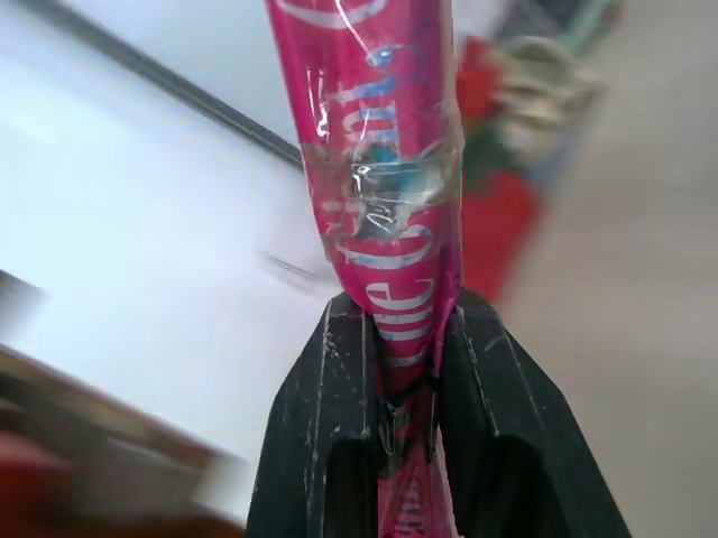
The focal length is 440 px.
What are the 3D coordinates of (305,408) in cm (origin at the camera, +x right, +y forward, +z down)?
(-0.7, 6.0, 1.9)

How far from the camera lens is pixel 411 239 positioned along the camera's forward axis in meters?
0.065

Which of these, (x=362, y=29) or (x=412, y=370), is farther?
(x=412, y=370)

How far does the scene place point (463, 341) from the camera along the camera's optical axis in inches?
2.69

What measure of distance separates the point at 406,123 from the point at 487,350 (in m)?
0.035

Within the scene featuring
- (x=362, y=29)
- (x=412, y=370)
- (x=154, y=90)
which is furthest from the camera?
(x=154, y=90)

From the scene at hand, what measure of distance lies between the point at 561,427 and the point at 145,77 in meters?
0.710

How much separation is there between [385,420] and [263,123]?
668mm

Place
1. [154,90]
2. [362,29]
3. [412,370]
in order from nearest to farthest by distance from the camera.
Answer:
[362,29] < [412,370] < [154,90]

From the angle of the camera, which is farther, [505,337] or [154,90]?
[154,90]

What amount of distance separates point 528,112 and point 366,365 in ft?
1.434

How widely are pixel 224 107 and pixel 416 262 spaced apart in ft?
2.193

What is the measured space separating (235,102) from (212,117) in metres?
0.040

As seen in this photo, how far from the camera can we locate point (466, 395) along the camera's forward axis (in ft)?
0.210

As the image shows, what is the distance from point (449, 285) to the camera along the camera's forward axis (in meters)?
0.072

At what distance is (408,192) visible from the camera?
2.45 inches

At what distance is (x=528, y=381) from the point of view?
2.49 inches

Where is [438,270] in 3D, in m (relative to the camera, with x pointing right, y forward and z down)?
(0.012, 0.069, 0.000)

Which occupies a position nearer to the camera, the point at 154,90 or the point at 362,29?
the point at 362,29

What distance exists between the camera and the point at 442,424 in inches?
2.94

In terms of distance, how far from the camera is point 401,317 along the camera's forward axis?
7.1cm

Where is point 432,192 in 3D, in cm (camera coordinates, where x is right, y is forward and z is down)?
(1.0, 6.3, -1.1)

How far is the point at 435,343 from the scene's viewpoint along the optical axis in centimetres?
7.5
